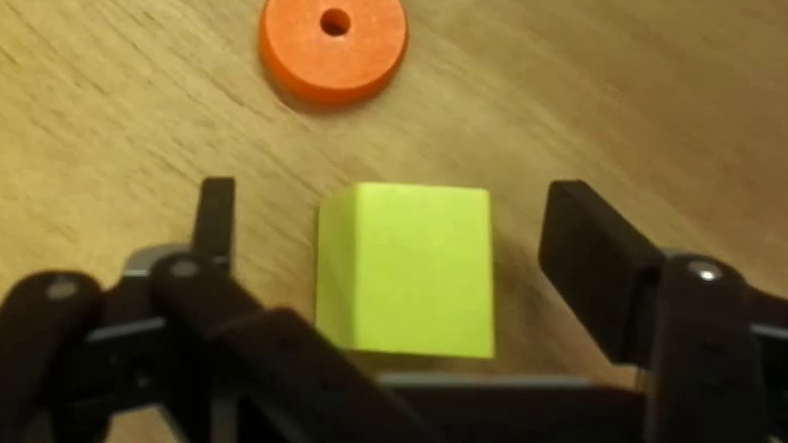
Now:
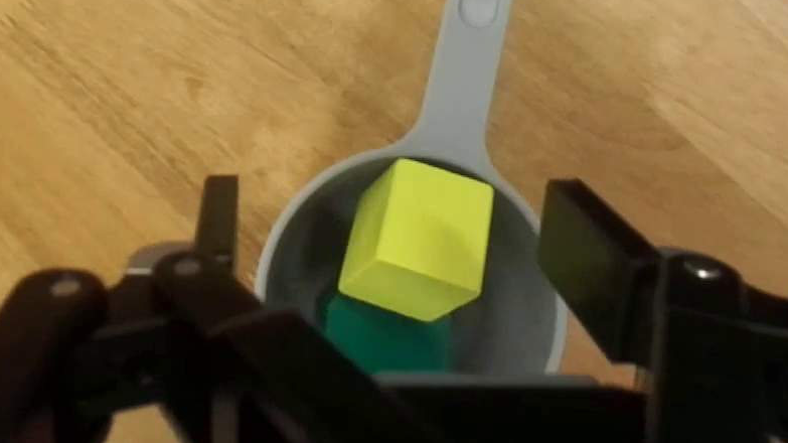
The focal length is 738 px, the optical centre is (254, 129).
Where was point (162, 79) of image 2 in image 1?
out of view
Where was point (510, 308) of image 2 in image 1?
out of view
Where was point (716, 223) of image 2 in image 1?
out of view
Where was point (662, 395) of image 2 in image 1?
on the gripper
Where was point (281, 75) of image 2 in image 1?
out of view
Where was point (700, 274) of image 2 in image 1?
on the gripper
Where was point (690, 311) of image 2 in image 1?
on the gripper
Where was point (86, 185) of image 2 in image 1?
out of view
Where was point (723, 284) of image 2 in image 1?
on the gripper
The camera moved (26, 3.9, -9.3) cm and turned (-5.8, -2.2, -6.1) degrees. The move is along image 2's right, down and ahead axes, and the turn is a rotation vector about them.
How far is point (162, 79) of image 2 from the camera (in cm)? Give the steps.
Match in image 1: out of view, so can't triangulate
Depth ≈ 27.4 cm
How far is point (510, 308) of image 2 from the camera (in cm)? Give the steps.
Match in image 1: out of view, so can't triangulate
Depth ≈ 23.2 cm
